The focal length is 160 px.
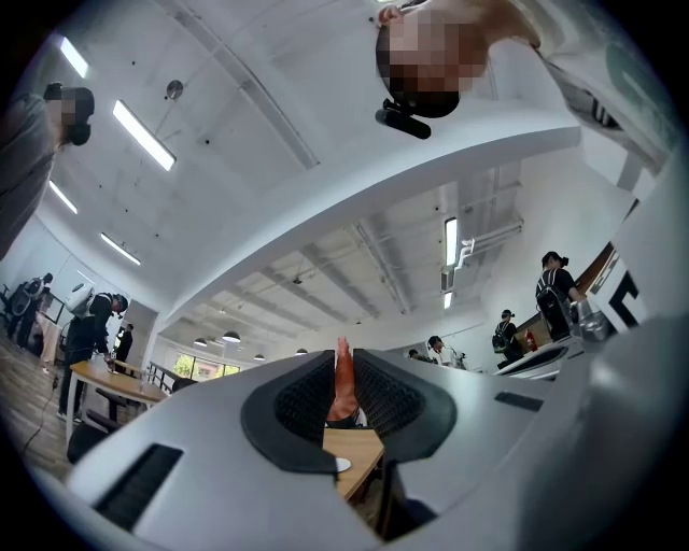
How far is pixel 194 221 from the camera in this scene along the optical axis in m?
2.560

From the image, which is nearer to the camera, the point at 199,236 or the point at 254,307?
the point at 199,236

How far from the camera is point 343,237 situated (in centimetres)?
327.3

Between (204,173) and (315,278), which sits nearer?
(204,173)

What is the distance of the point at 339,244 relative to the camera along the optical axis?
3.435 m

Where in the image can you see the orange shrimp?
(343, 379)

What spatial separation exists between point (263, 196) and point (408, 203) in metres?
2.441

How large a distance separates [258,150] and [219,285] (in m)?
1.938

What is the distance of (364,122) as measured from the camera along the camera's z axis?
1.562 meters

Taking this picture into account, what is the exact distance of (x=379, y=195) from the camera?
1.036 m

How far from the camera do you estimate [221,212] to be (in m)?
2.532

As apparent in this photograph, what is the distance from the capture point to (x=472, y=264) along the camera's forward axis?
9.893ft

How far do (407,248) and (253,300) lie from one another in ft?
15.727

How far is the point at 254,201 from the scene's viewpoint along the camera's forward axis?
247.3cm

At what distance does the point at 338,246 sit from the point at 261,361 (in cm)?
663.7

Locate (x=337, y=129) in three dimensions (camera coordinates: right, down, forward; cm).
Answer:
(-6.2, -176.6, 162.7)

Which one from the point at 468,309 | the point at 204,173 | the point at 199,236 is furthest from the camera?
the point at 468,309

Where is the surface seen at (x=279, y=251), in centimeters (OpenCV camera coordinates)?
(-56.1, -18.9, 138.7)
